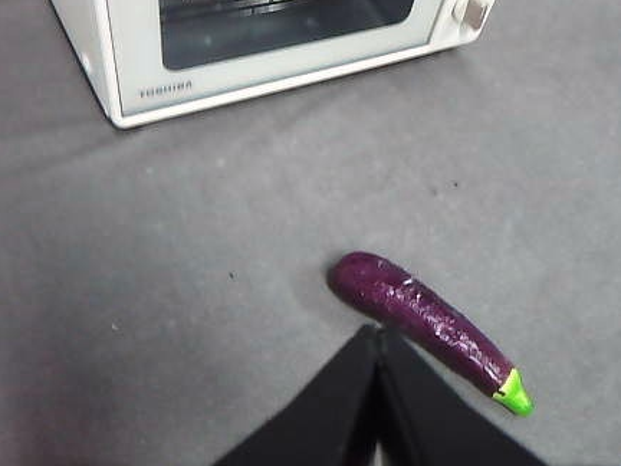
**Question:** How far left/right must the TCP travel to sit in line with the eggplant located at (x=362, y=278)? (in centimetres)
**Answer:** 1.0 cm to the left

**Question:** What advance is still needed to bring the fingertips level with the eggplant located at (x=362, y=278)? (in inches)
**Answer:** 12.4 in

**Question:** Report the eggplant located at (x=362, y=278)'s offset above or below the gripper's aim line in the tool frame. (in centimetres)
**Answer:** 13.5 cm down

